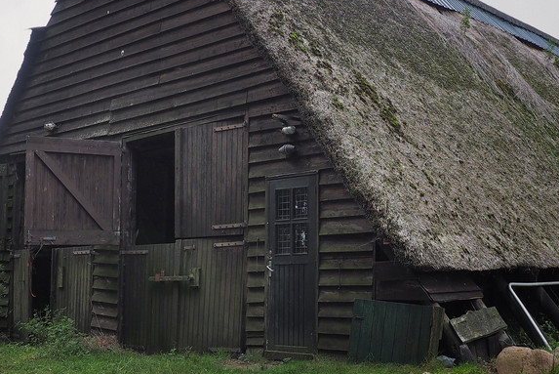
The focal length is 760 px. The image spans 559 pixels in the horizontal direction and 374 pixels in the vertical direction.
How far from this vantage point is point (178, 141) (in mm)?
12633

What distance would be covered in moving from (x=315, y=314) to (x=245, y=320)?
1297 mm

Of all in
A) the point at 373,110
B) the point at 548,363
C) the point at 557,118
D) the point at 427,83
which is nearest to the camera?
the point at 548,363

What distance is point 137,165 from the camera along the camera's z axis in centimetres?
1466

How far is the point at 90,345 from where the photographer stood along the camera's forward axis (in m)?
12.6

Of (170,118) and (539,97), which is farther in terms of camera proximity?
(539,97)

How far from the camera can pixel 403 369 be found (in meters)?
9.04

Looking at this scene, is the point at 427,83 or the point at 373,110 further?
the point at 427,83

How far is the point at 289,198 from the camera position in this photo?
36.1ft

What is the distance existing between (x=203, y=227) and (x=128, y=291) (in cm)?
202

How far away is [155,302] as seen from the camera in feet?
41.2

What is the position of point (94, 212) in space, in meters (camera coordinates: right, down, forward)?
(-3.21, 0.43, 13.00)

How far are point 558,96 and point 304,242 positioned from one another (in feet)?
35.9

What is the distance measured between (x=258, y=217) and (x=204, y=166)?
1.46 meters

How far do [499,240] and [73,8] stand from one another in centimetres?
959

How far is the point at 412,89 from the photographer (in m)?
12.6

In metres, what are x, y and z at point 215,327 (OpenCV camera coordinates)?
(-0.99, 2.15, 11.63)

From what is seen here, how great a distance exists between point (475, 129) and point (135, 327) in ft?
21.9

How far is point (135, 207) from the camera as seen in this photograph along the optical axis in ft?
44.8

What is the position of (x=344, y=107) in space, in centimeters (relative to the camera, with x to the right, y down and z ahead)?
(90, -110, 1054)

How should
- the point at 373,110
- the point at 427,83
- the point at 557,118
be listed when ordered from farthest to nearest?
the point at 557,118 → the point at 427,83 → the point at 373,110

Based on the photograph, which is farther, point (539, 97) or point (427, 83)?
point (539, 97)

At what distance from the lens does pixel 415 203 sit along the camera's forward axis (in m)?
9.79
